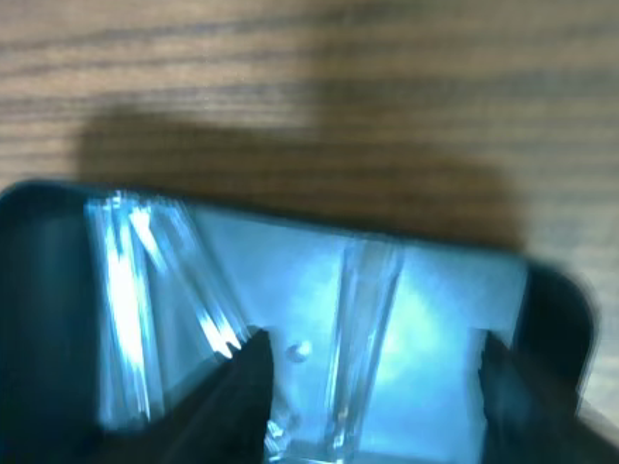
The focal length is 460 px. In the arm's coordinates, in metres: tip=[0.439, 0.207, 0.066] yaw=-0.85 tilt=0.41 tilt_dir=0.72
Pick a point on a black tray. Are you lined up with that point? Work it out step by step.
Black tray: at (10, 251)
Going straight down, the gripper lands at: (394, 252)
Gap right in the image ≈ -0.122 m
Gap up in the image ≈ 0.009 m
Image right, in the arm's axes = (cos(yaw), sin(yaw)) = (cos(-0.85), sin(-0.85)) = (0.660, -0.751)
Image up, in the arm's axes = (-sin(yaw), cos(yaw)) = (0.751, 0.660)
Move = gap right × image right + gap up × image up = -0.122 × (0.660, -0.751) + 0.009 × (0.751, 0.660) = (-0.074, 0.098) m
New position = tip + move = (0.439, 0.207) + (-0.074, 0.098) = (0.365, 0.305) m
Distance to move = √((-0.074)² + 0.098²) = 0.123 m
Lined up (within 0.02 m)? 0.123 ≥ 0.02, so no
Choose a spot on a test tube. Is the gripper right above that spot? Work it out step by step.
Test tube: at (358, 302)
Going straight down, the gripper lands at: (394, 252)
Gap right in the image ≈ -0.014 m
Gap up in the image ≈ -0.021 m
Image right, in the arm's axes = (cos(yaw), sin(yaw)) = (cos(-0.85), sin(-0.85)) = (0.660, -0.751)
Image up, in the arm's axes = (-sin(yaw), cos(yaw)) = (0.751, 0.660)
Move = gap right × image right + gap up × image up = -0.014 × (0.660, -0.751) + (-0.021) × (0.751, 0.660) = (-0.025, -0.003) m
New position = tip + move = (0.439, 0.207) + (-0.025, -0.003) = (0.414, 0.204) m
Distance to move = √((-0.025)² + (-0.003)²) = 0.025 m
Lined up (within 0.02 m)? 0.025 ≥ 0.02, so no
